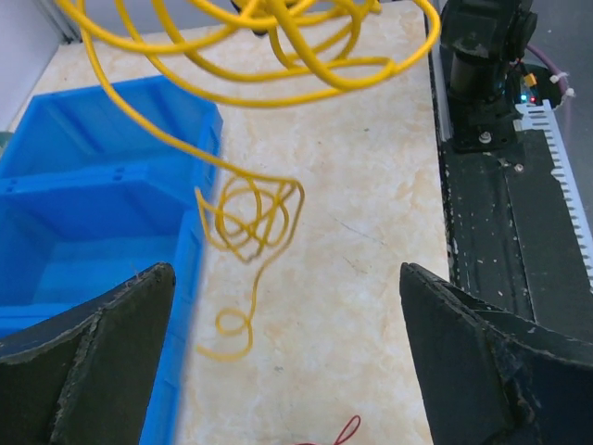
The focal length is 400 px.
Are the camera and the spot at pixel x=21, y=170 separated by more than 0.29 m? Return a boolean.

True

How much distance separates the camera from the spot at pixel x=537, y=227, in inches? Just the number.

16.3

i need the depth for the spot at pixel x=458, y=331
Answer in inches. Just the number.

3.9

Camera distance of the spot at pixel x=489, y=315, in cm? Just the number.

9.5

